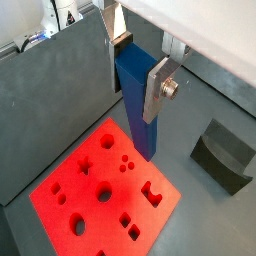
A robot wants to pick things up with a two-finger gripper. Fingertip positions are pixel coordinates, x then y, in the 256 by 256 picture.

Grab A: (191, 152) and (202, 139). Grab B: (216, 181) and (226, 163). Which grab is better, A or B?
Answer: B

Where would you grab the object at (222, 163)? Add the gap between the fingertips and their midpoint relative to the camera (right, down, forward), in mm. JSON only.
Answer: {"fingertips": [[205, 173], [217, 146]], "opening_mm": 75, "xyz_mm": [217, 57, 387]}

